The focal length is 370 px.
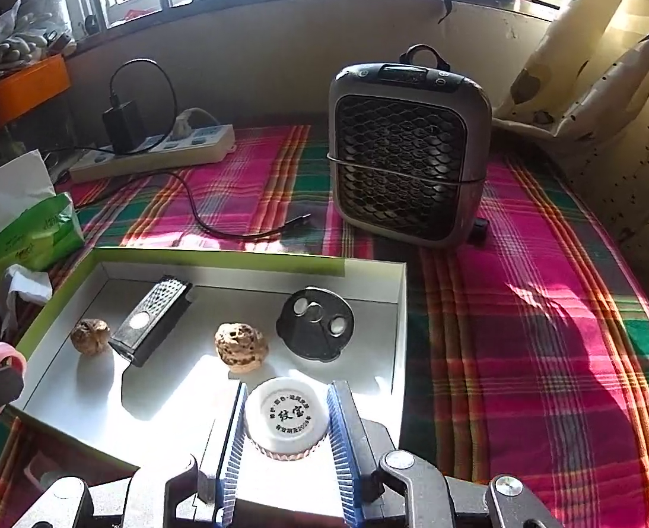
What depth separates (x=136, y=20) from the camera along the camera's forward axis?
467 mm

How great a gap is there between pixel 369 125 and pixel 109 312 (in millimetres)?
233

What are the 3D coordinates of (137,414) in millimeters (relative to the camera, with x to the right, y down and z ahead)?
(-107, 86, 179)

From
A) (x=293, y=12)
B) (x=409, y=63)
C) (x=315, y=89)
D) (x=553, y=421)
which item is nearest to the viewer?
(x=553, y=421)

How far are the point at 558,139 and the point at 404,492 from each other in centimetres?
45.3

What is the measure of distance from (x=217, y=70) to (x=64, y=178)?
307 millimetres

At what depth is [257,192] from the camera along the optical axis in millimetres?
361

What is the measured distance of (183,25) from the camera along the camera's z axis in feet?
1.547

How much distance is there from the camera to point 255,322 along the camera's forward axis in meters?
0.228

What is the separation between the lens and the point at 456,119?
7.94 inches

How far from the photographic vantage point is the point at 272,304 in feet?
0.781

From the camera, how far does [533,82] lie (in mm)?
384

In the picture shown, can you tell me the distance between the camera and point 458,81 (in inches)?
7.83

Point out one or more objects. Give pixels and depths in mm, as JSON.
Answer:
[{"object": "round white jar", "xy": [285, 417], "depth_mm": 101}]

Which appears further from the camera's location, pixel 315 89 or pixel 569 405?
pixel 315 89

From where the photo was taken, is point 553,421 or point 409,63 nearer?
point 553,421

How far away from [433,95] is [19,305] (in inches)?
14.26

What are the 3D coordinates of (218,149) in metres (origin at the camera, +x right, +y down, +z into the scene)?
(-0.127, -0.143, 0.423)
